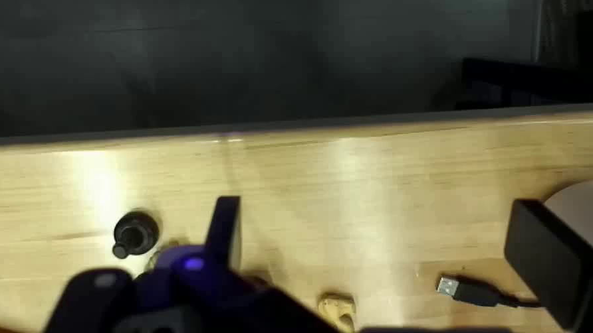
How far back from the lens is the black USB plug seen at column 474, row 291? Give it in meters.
Somewhere near 0.346 m.
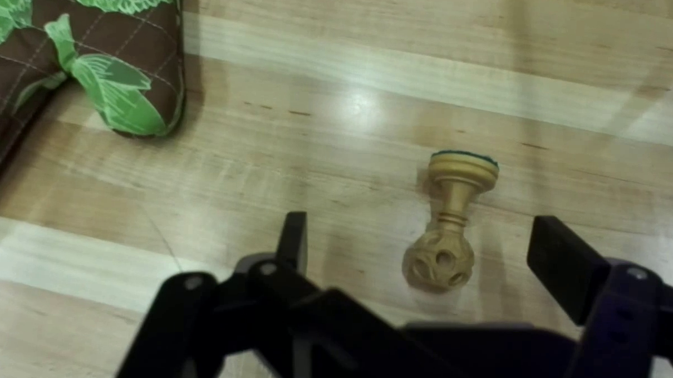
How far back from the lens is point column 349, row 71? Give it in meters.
Somewhere near 0.217 m.
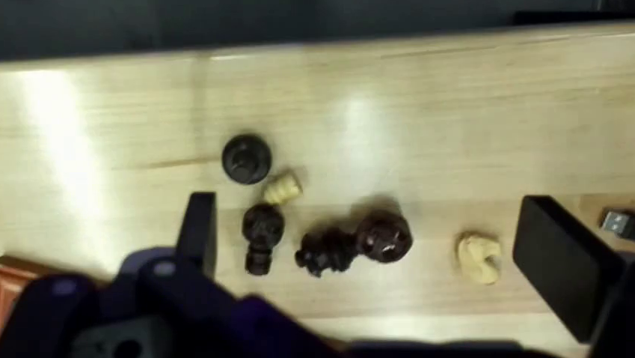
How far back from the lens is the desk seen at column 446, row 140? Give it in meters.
Somewhere near 0.337 m.
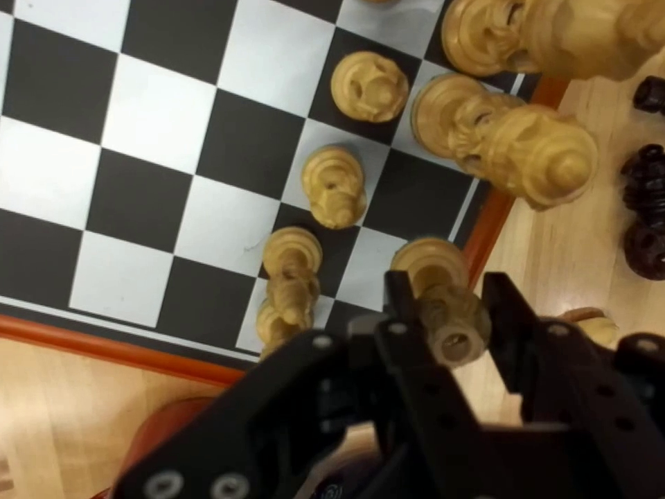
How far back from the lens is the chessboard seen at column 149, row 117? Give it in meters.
Somewhere near 0.225 m.
